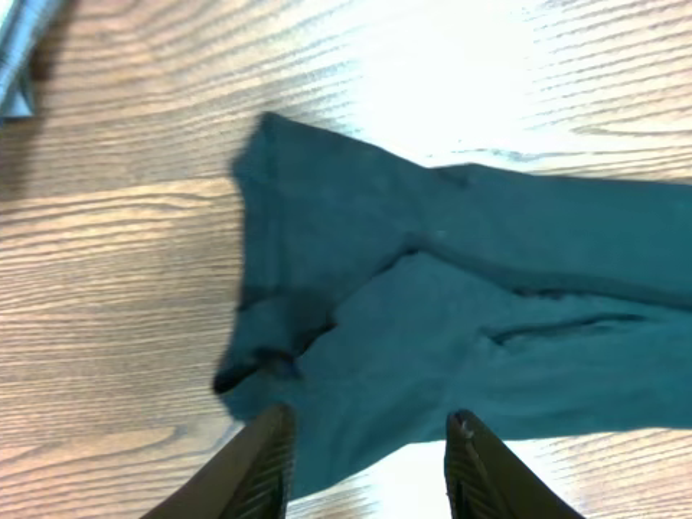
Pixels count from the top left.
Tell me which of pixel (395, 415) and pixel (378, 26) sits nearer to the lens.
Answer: pixel (378, 26)
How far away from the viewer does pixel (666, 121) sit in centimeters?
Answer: 28.6
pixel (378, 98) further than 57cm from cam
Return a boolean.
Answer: false
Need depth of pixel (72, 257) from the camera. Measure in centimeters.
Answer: 30.1
